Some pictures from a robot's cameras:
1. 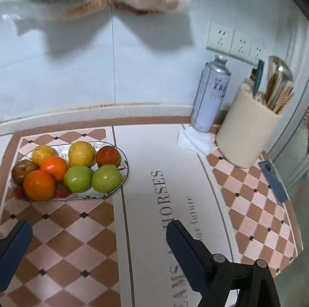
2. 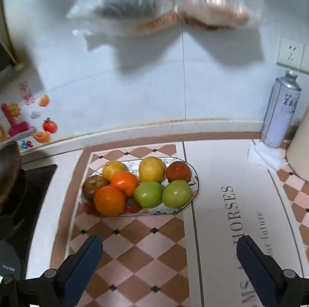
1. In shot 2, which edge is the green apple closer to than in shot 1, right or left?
right
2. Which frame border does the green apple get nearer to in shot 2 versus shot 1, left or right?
right
